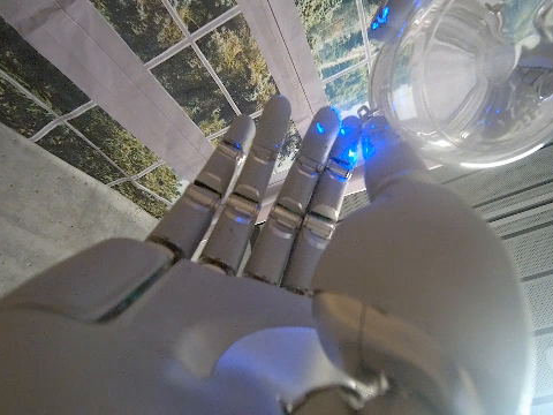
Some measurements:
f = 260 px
Depth estimate for pixel (191, 129), please.
(A) 1.339 metres
(B) 0.368 metres
(C) 0.702 metres
(C) 0.702 metres
quick q: pixel (137, 29) under 0.8 metres from the cam?
(A) Yes
(B) No
(A) Yes
Is pixel (539, 341) more distant from the camera than 0.6 metres?
(A) Yes
(B) No
(A) Yes
Measure pixel (46, 24) to pixel (539, 341), straight line.
(A) 3.339 metres
(B) 1.757 metres
(B) 1.757 metres
How do pixel (46, 24) and pixel (498, 204) compare, which is closer to the camera?
(A) pixel (498, 204)
(B) pixel (46, 24)
(B) pixel (46, 24)
How much is the distance from pixel (137, 29) to pixel (118, 31)?
(A) 0.037 metres
(B) 0.068 metres
(A) 0.037 metres
depth from camera for pixel (118, 31)
(A) 0.172 metres
(B) 0.534 metres
(C) 0.303 metres
(B) 0.534 metres
How far away does pixel (7, 77) sit from the point where this was shot?
(A) 3.400 metres
(B) 0.596 metres
(C) 1.065 metres
(D) 1.903 metres
(B) 0.596 metres
